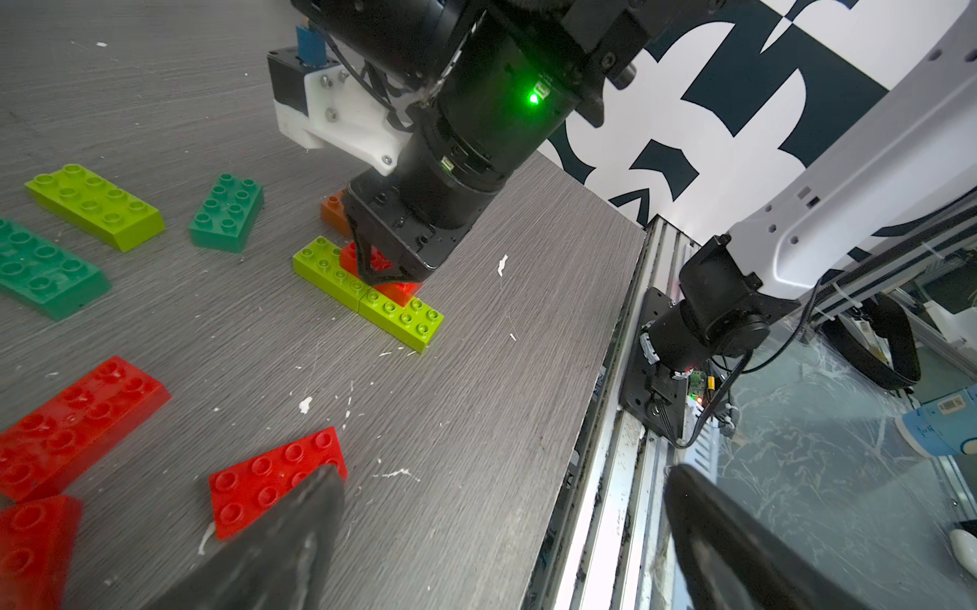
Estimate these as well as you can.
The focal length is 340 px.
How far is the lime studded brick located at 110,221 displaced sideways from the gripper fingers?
Left 26.3cm
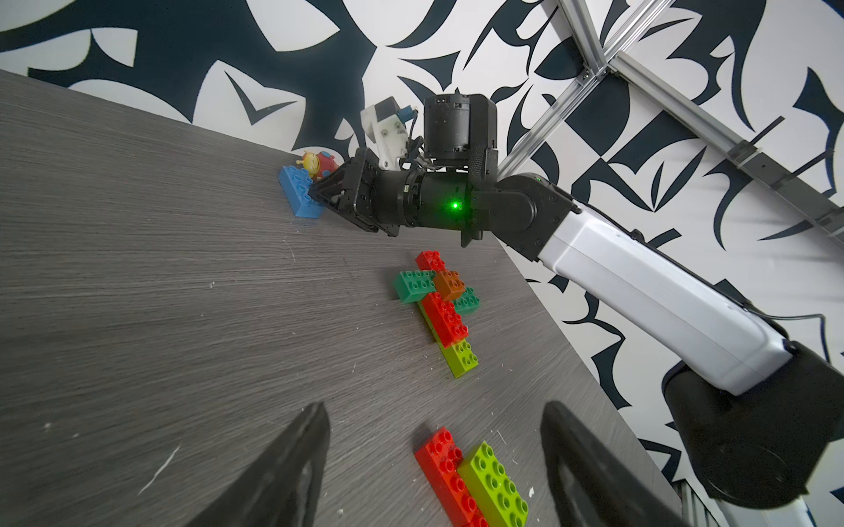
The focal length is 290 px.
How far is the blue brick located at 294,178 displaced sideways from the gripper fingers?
Left 17.3cm
